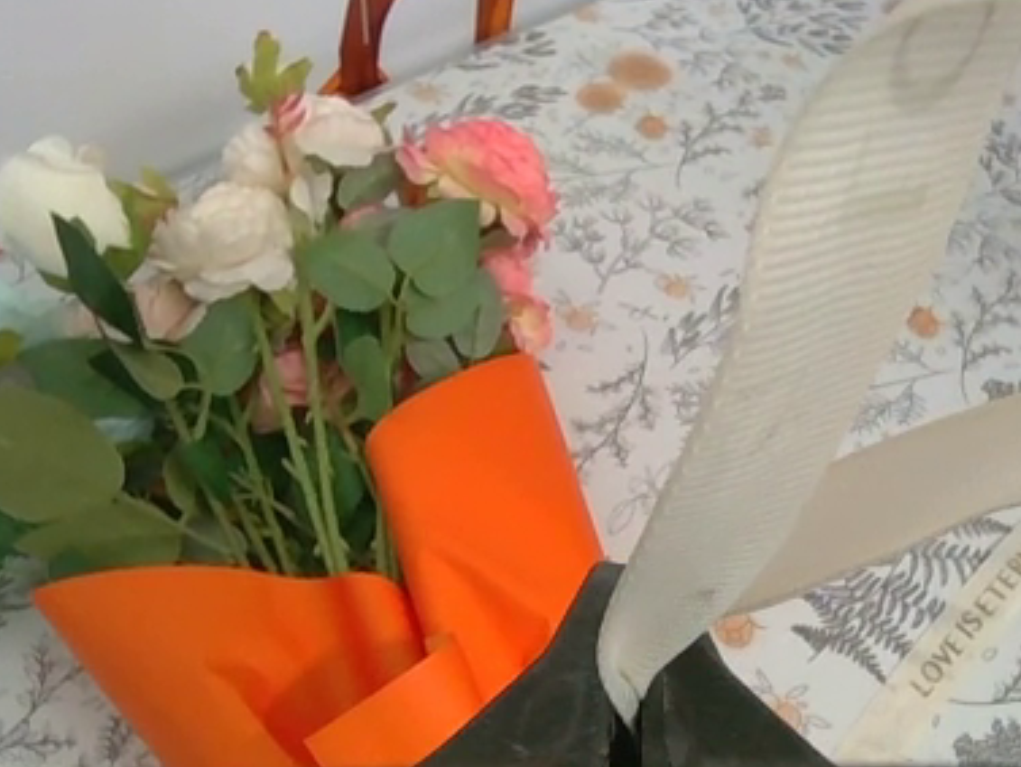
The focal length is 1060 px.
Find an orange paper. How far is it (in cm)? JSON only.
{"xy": [247, 673], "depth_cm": 35.4}
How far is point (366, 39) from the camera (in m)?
0.630
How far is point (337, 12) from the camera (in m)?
0.601
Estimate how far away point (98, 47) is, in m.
0.511
